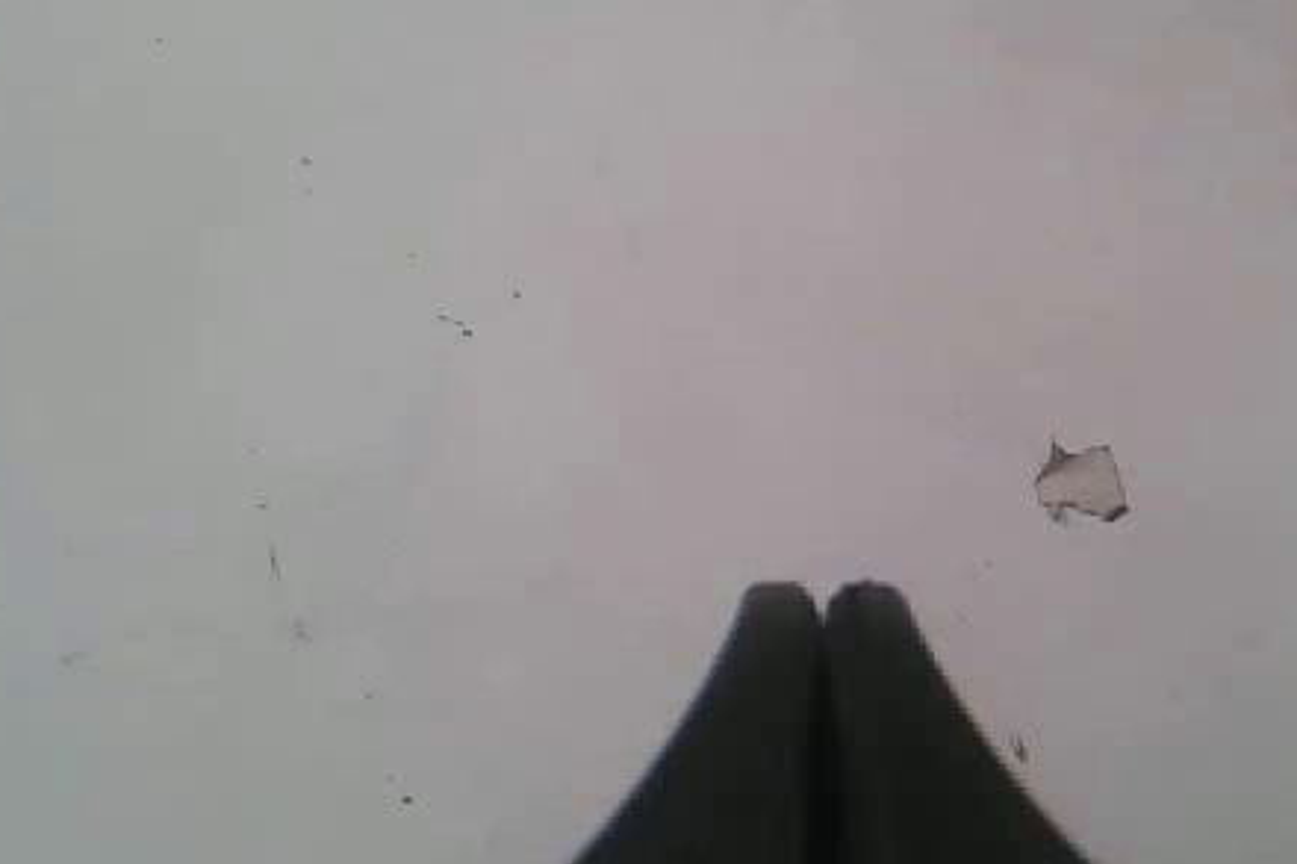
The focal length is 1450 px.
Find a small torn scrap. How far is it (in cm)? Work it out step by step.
Location: (1080, 479)
Endpoints: (1036, 480), (1121, 480)
Apparent size = 1121 - 1036 = 85 px
Physical size: about 2.0 cm
Distance from the camera = focal length * physical size / apparent size = 1450 * 2.0 / 85 = 34.1 cm
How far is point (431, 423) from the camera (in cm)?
30.0
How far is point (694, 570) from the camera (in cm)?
28.4
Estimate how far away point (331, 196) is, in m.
0.343
